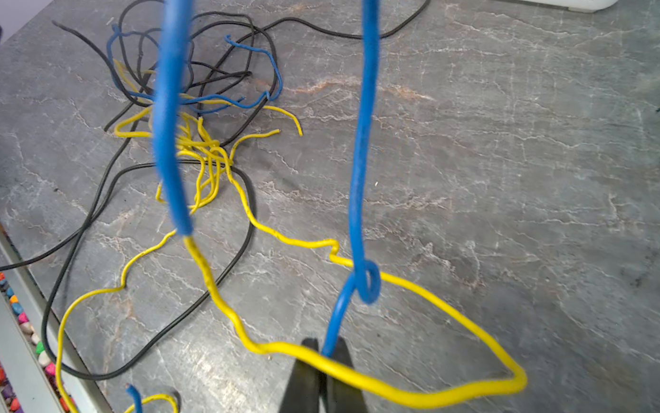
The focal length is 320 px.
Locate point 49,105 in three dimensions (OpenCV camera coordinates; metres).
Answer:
(-0.334, -0.113, 0.360)

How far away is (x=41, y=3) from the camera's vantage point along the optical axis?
48.3 cm

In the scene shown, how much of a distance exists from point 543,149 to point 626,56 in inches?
3.83

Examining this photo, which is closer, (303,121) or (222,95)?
(303,121)

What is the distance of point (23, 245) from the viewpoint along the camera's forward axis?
0.286 m

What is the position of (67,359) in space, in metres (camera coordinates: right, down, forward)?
(-0.193, 0.104, 0.240)

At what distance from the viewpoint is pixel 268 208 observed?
0.247 meters

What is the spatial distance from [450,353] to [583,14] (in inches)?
10.51

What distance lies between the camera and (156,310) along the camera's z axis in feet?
0.775

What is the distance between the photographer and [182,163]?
0.925 ft

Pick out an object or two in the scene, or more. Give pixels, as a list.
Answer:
- cables (205,144)
- blue strand (361,147)

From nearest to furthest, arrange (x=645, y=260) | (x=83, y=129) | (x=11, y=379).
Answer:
1. (x=645, y=260)
2. (x=11, y=379)
3. (x=83, y=129)

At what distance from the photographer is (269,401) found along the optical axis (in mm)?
73

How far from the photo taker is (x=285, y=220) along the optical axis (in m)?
0.240

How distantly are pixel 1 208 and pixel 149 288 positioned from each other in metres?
0.211

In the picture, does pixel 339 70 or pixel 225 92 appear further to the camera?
pixel 225 92

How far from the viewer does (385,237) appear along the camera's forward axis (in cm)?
22.0

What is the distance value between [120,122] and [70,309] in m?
0.170
